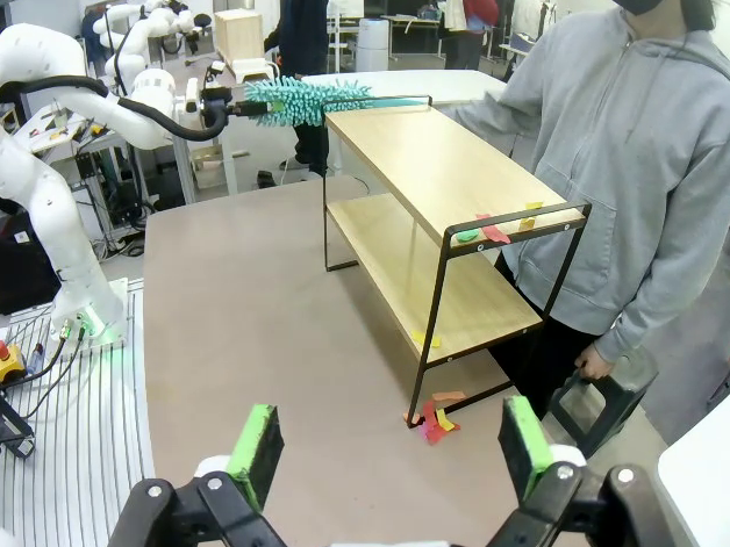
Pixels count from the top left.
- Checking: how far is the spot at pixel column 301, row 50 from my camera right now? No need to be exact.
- 2.07 metres
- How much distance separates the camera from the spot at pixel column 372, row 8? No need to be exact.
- 5.66 metres
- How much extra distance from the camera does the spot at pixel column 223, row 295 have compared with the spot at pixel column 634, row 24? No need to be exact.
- 0.34 metres
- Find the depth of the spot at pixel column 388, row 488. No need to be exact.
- 0.54 metres
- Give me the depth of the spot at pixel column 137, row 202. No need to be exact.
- 2.21 metres
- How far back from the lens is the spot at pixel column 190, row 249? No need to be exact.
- 0.93 metres
